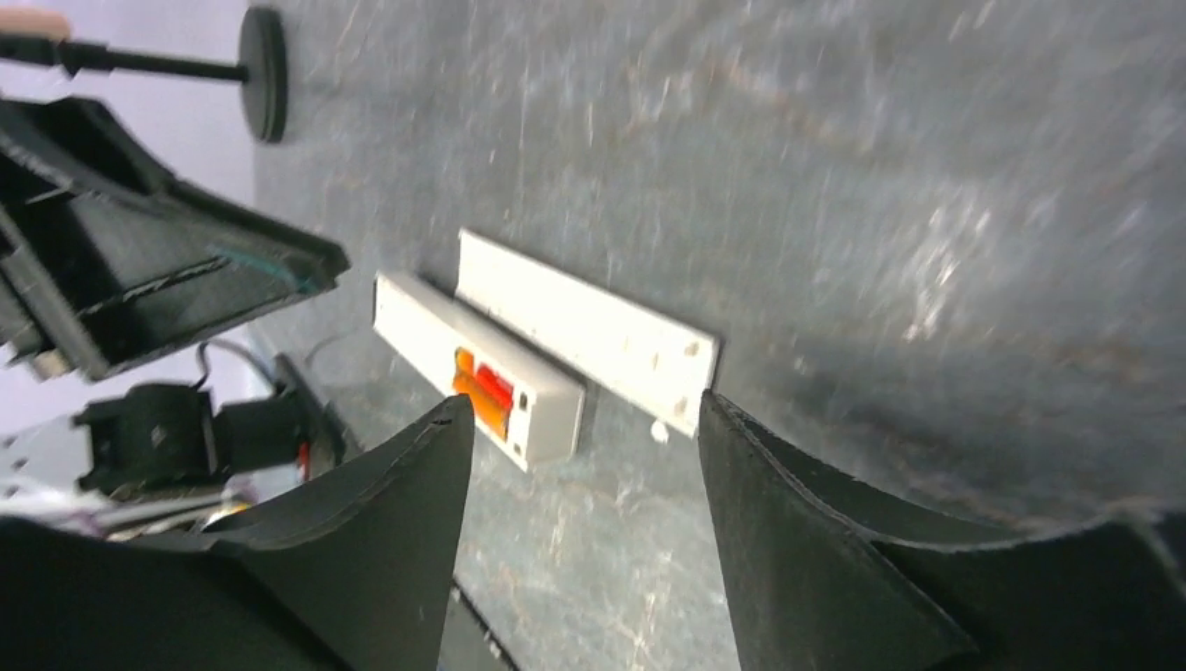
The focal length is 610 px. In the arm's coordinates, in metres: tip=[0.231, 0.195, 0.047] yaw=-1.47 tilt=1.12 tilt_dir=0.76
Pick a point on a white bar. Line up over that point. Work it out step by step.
White bar: pixel (631, 348)
Going straight down, the gripper lands at: (691, 388)
Error right in the picture ≈ -0.025 m
Error up in the picture ≈ 0.010 m
Picture right, in the arm's axes = (cos(yaw), sin(yaw)) = (cos(-1.47), sin(-1.47)) = (0.101, -0.995)
Picture up, in the arm's axes = (-sin(yaw), cos(yaw)) = (0.995, 0.101)
Move = error right * picture right + error up * picture up = -0.025 * (0.101, -0.995) + 0.010 * (0.995, 0.101) = (0.007, 0.026) m
Target = tip + move = (0.231, 0.195) + (0.007, 0.026) = (0.238, 0.221) m
Length of the move = sqrt(0.007^2 + 0.026^2) = 0.027 m
Lined up before moving (within 0.02 m)? 0.027 >= 0.02, so no
